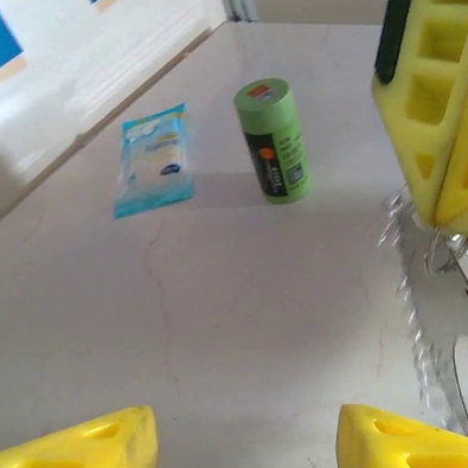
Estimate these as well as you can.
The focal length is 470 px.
With x counting up from the image's left edge, would assigning the blue packet @ <155, 174>'s x to the green cylinder @ <265, 106> by mistake give an x that is too large or too small?
Answer: too small
To put the blue packet @ <155, 174> at the image centre by sliding the object itself, should it move right or left?
Answer: right
